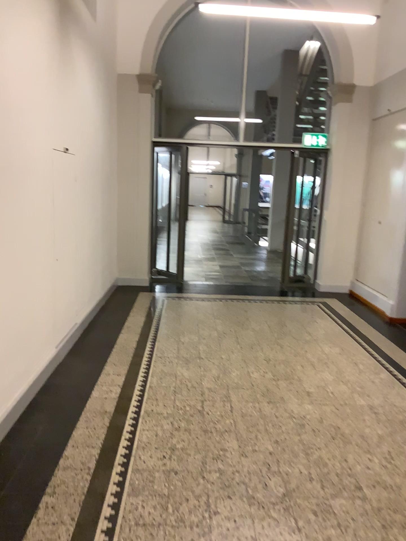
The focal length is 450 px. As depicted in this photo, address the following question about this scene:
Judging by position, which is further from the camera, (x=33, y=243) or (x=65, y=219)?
(x=65, y=219)

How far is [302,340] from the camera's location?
460 cm

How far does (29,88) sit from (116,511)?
7.97ft

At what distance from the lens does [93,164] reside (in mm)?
4777

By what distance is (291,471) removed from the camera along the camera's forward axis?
246 cm

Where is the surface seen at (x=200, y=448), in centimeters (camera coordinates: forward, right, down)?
(264, -1, 108)

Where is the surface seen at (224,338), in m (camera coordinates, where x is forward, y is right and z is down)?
(4.55, 0.22, 0.74)

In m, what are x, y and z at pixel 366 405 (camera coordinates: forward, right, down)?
(3.25, 1.18, 1.02)

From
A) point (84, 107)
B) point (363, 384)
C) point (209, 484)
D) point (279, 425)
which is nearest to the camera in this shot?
point (209, 484)

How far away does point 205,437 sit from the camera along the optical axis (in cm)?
275

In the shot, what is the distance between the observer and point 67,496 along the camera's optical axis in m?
2.17

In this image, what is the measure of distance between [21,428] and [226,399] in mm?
1378

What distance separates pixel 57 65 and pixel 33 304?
1770 millimetres

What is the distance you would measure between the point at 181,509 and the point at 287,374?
1822 mm

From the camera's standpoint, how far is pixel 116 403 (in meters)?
3.11

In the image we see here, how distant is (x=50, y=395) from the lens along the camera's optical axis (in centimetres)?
315

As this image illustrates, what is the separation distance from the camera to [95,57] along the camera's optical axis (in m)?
4.75

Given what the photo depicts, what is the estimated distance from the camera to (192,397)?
326 cm

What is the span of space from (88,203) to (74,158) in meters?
0.77

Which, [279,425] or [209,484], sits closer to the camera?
[209,484]

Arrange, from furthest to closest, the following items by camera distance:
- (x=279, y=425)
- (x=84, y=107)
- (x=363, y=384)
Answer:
(x=84, y=107), (x=363, y=384), (x=279, y=425)

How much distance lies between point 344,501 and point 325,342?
2422 millimetres
